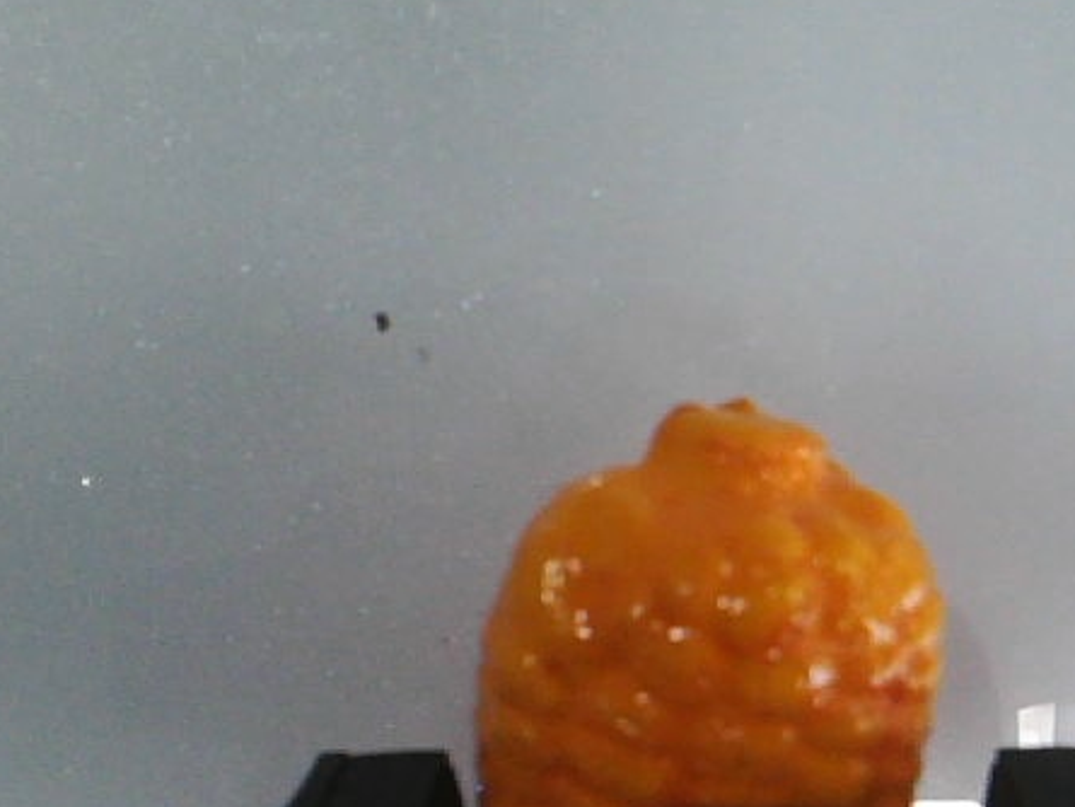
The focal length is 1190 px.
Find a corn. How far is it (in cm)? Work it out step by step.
Position in the image: (713, 668)
Opposite edges: (481, 764), (919, 764)
Size in pixels = 919 − 481 = 438 px
Physical size ≈ 3.9 cm
Distance = focal length × physical size / size in pixels = 1190 × 3.9 / 438 = 10.6 cm
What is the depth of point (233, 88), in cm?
13.3
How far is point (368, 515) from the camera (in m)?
0.139
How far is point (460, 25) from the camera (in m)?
0.132
